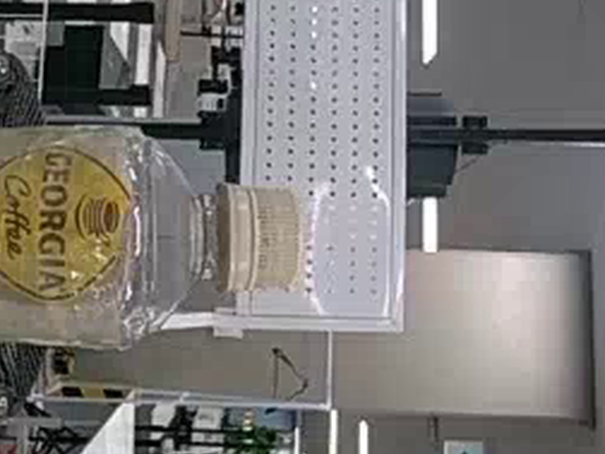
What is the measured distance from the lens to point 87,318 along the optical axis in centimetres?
12.0

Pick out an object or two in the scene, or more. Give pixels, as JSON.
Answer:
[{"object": "cream-capped bottle", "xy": [44, 227]}]

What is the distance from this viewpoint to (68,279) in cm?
11.1

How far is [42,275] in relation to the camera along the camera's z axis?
0.110 m

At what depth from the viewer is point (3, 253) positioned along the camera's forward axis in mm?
108
